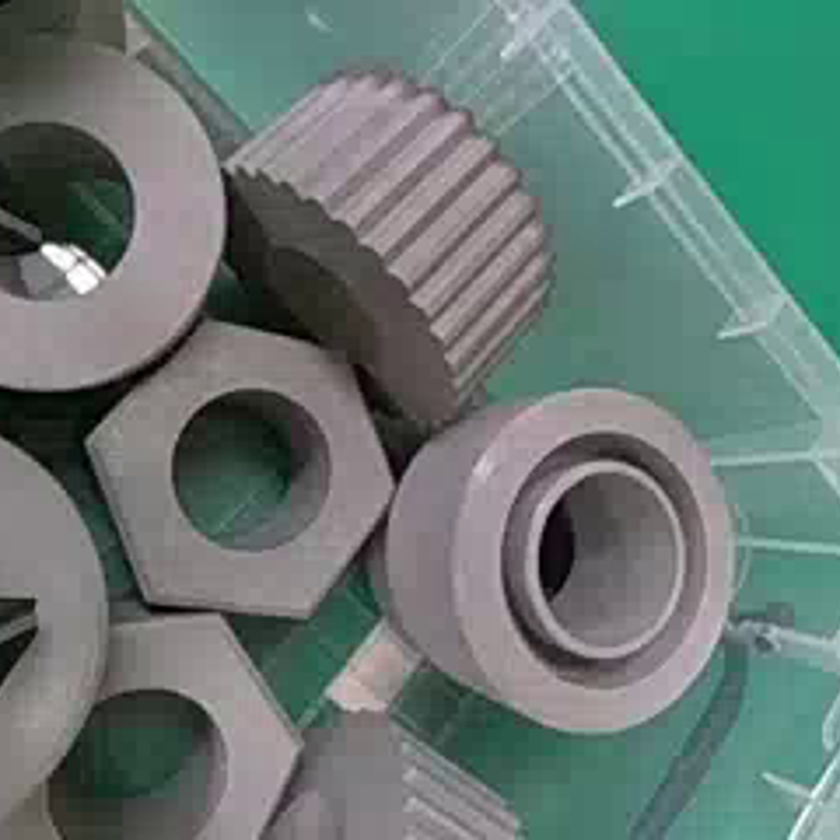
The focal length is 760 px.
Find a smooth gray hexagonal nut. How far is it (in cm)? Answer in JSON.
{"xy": [264, 575], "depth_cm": 22.9}
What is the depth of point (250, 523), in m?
0.28
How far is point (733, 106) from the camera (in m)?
0.40
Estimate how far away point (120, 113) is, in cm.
21.1
